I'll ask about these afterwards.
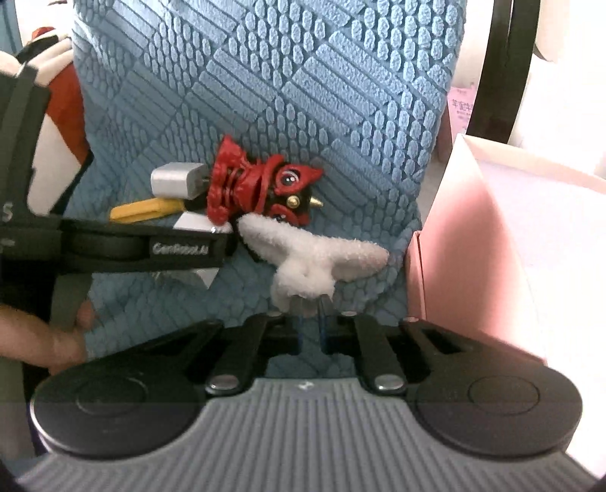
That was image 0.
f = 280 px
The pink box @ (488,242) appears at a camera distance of 4.1 inches.
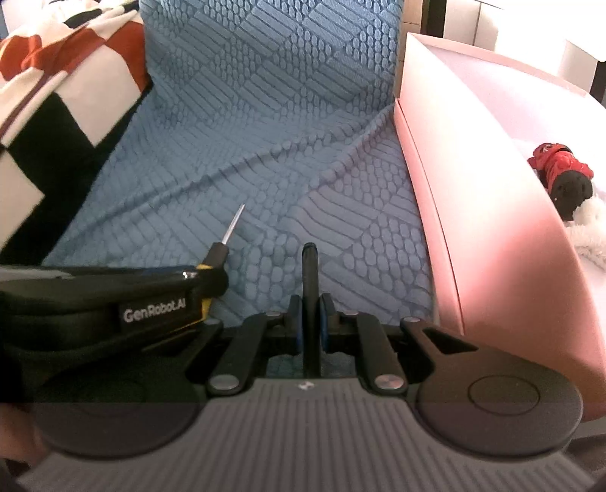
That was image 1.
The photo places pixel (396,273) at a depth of 8.1 inches.
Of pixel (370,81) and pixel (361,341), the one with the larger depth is pixel (370,81).
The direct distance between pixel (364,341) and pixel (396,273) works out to 5.6 inches.
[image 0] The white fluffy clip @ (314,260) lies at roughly 6.8 inches from the camera.
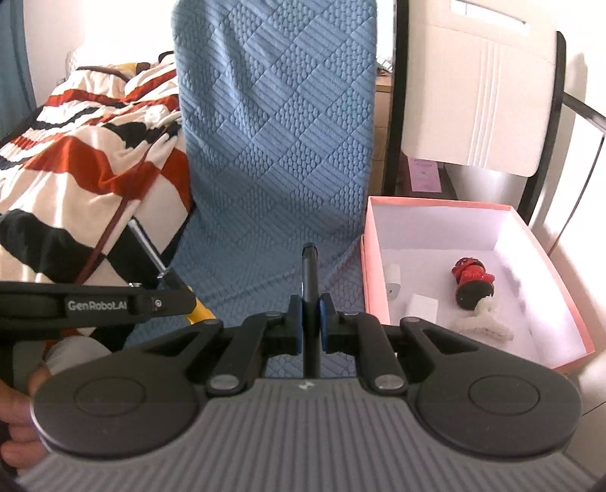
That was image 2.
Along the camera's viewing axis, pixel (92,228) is 14.3 inches out.
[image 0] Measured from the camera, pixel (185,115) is 8.8 inches away.
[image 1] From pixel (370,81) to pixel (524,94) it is 7.9 inches.
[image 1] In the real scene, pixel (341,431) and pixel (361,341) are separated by 1.4 inches, point to point.
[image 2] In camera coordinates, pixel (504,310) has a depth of 15.5 inches.
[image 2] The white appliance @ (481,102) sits 13.1 inches from the camera.
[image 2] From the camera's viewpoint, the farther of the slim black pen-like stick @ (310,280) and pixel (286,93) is pixel (286,93).
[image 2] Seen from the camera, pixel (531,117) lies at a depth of 12.5 inches.
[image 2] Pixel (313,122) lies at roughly 16.8 inches from the camera.
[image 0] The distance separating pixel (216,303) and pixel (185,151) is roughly 6.1 inches.
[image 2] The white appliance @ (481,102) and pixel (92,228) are 26.0 inches apart.
